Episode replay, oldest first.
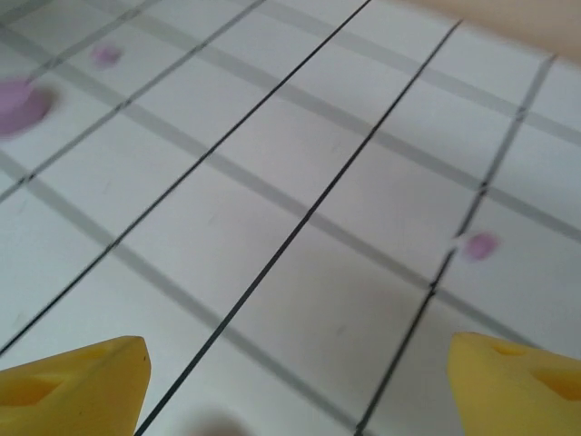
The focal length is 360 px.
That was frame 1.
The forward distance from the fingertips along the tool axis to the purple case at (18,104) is 23 cm.
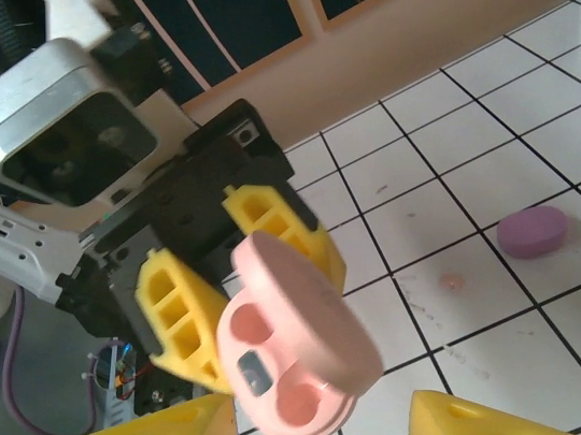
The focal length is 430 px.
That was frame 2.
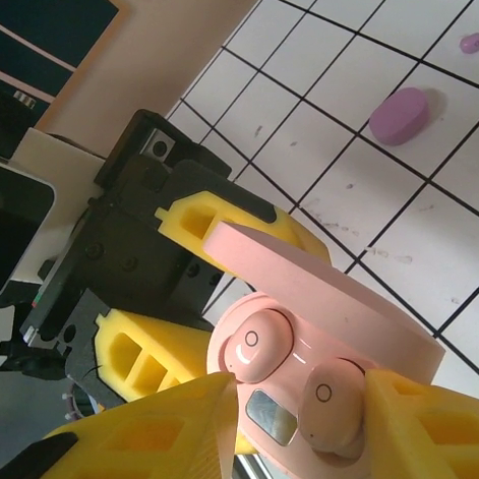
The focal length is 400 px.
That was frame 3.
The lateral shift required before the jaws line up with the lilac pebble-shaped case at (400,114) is 10 cm to the right.
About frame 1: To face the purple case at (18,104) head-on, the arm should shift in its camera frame up.
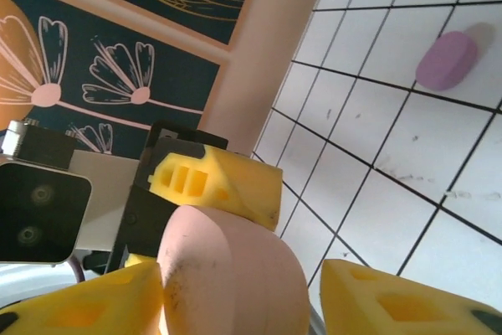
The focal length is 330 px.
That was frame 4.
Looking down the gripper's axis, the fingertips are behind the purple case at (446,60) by 27 cm.
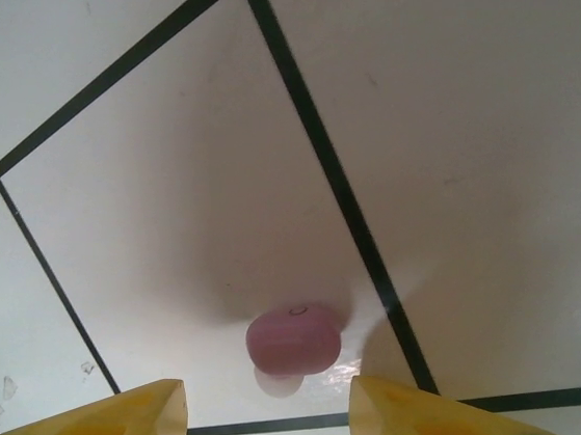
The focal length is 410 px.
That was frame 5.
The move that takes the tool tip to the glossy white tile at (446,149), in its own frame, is 3 cm to the right, 6 cm up and 0 cm forward.
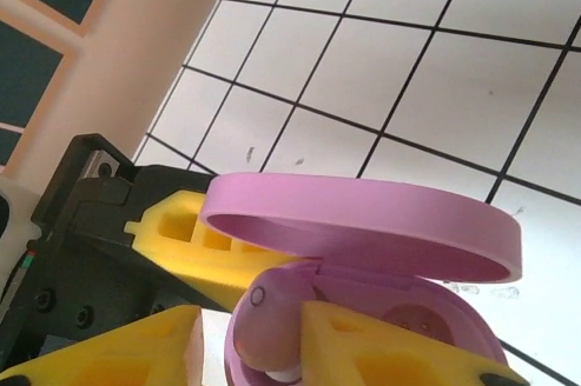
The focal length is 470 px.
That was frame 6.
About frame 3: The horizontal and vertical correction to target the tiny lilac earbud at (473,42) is 17 cm to the right and 7 cm up.
